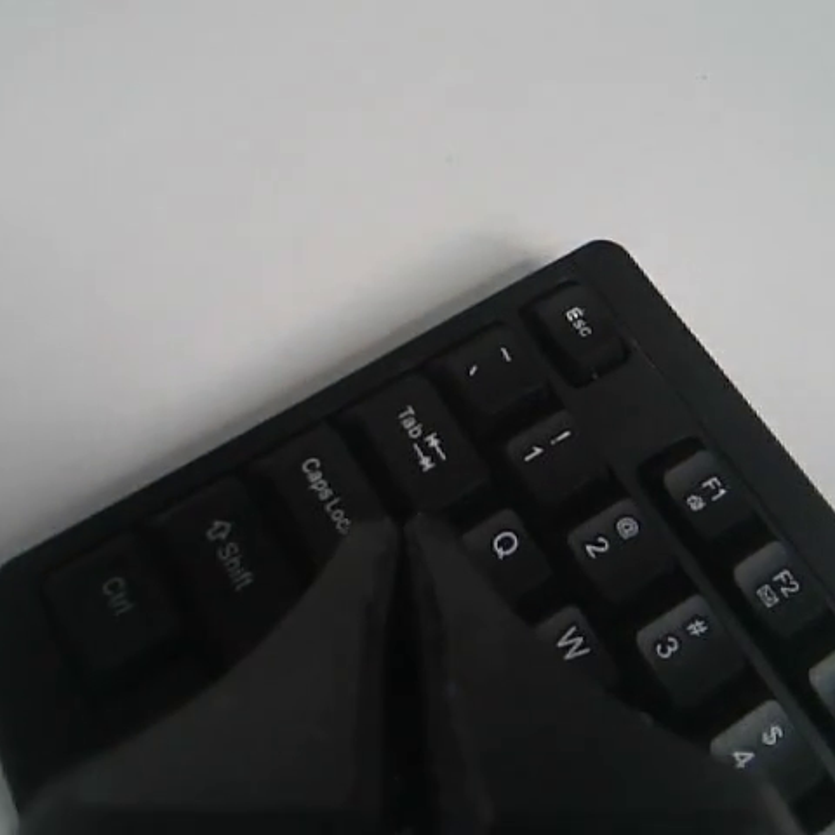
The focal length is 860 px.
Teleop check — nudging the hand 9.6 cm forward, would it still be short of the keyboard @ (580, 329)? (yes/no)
No.

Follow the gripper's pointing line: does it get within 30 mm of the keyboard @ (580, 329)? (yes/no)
No.

